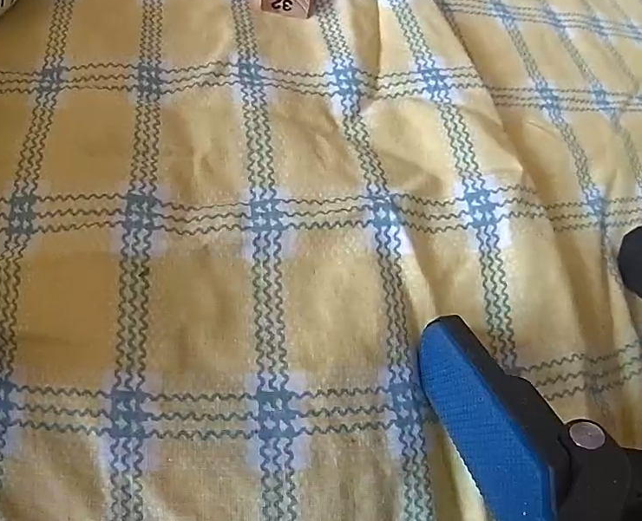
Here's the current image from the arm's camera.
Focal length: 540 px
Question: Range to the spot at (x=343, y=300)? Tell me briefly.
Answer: The camera is 120 millimeters from the spot at (x=343, y=300).

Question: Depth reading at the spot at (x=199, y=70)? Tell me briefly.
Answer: 142 millimeters or so.

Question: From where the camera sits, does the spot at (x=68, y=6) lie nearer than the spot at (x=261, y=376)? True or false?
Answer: False

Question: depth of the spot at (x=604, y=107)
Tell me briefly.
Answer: Roughly 180 millimeters.

